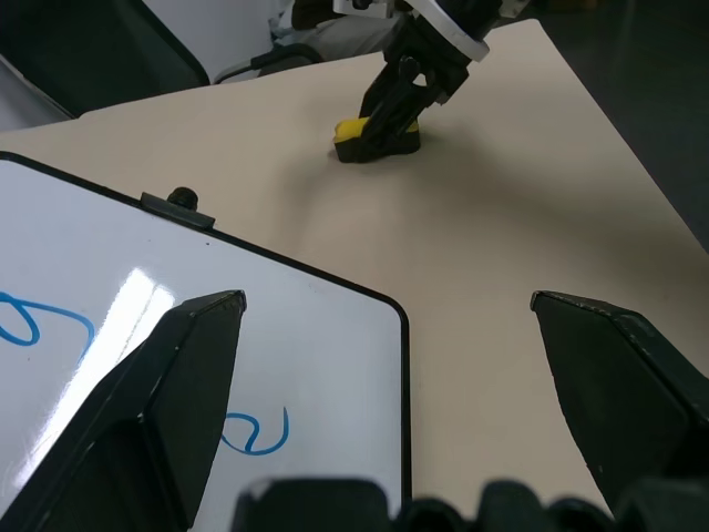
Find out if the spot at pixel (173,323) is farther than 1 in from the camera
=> yes
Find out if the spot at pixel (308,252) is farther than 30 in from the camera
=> no
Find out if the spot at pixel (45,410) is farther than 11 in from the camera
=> no
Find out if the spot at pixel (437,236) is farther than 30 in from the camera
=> no
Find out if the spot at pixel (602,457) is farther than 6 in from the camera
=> no
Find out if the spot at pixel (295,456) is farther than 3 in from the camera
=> yes
